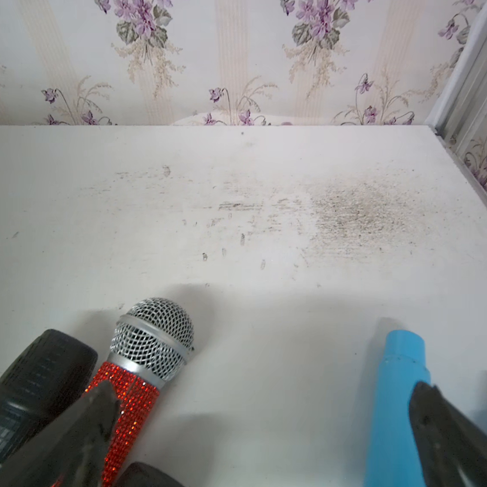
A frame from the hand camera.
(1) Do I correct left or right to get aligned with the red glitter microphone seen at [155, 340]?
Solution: left
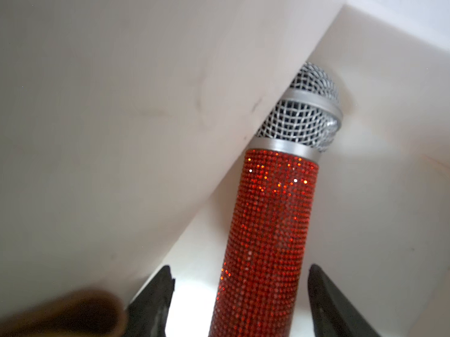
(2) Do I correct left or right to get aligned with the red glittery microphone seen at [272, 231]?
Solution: right
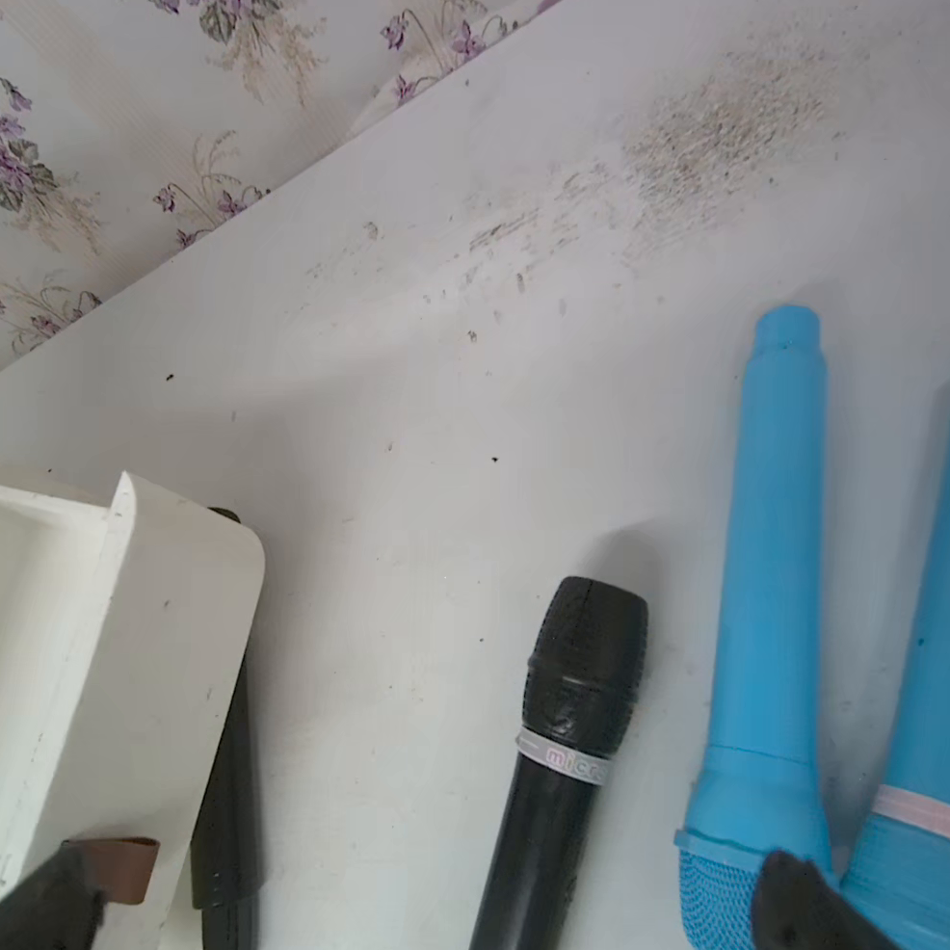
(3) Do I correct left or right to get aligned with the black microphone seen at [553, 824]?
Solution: right
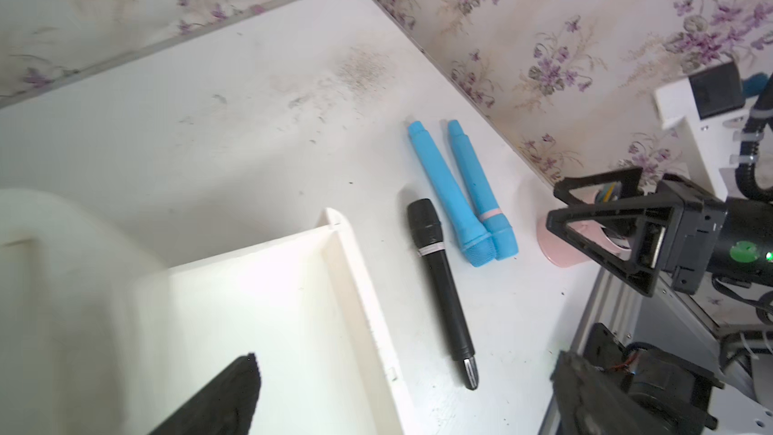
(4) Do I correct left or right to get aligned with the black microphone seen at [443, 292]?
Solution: right
